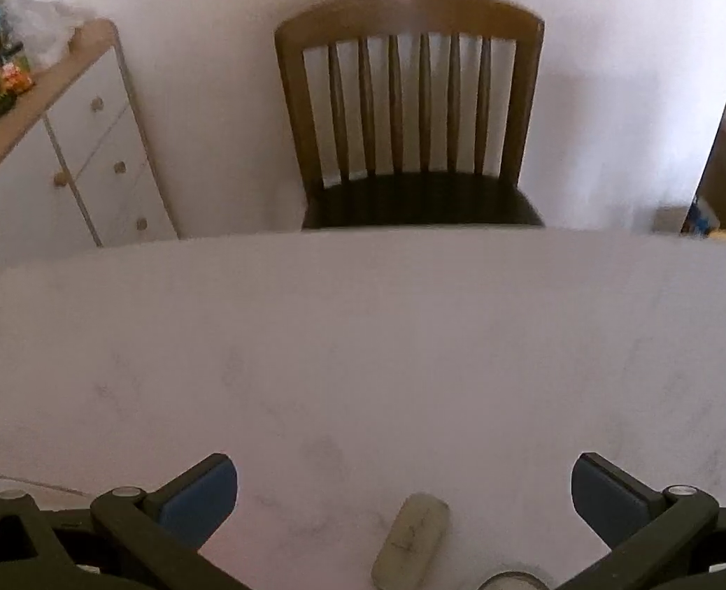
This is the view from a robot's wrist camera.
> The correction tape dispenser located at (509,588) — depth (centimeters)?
19.5 cm
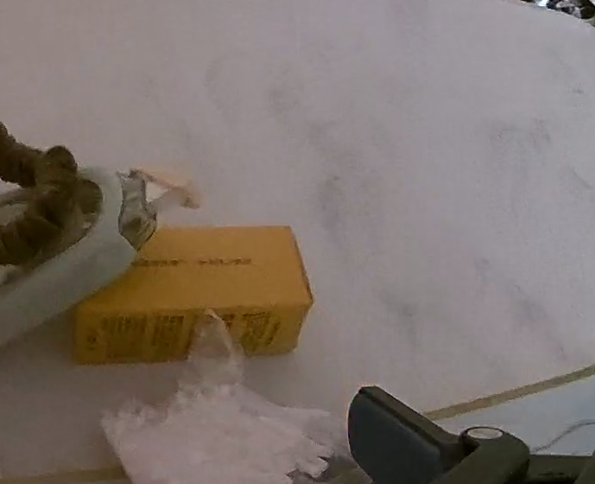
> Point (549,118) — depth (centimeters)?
35.9 cm
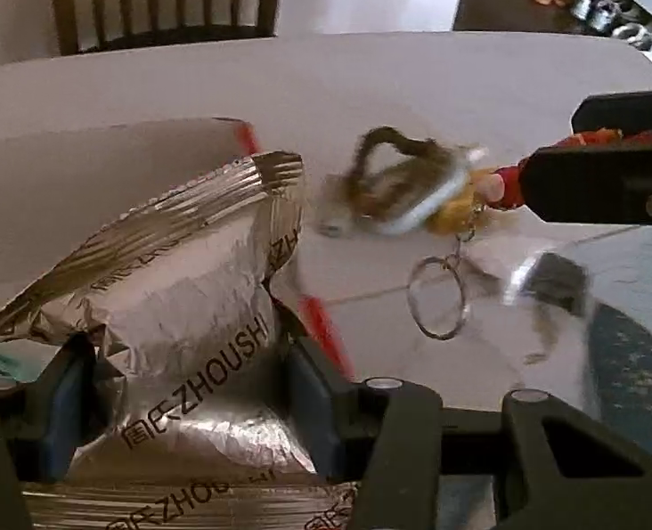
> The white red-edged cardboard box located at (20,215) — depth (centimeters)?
34.9 cm
